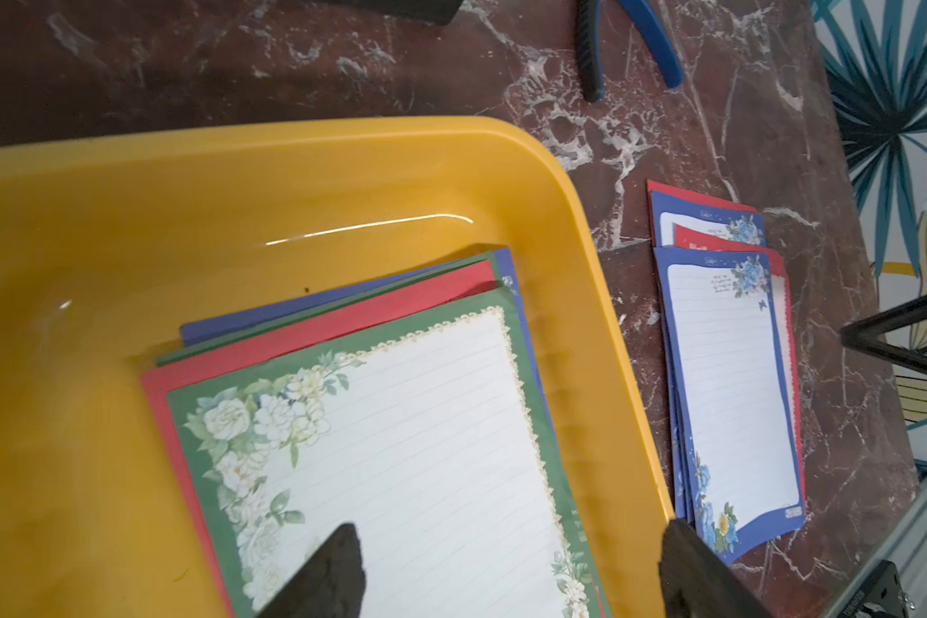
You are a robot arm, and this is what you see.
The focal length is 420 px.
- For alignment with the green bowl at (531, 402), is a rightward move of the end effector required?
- I don't see a green bowl.
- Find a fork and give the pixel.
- The camera can't see the fork from here.
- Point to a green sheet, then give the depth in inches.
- (431, 446), 9 inches
